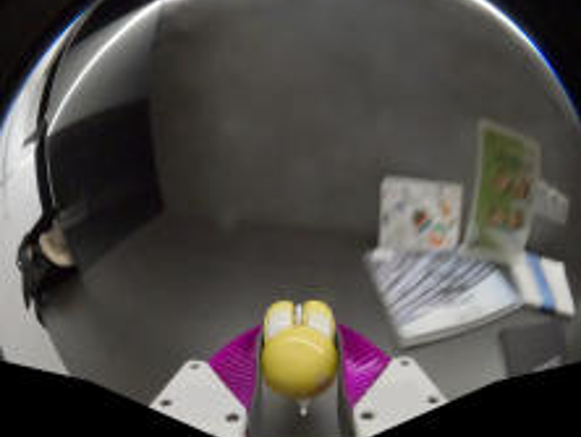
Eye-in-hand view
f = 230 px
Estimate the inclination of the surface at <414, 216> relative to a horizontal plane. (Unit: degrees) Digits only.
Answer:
73
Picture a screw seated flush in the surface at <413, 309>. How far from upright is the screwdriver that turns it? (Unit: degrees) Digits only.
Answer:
1
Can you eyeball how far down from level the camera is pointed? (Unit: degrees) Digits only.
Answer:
24
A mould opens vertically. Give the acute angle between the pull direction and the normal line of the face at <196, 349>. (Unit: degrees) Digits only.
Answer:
0
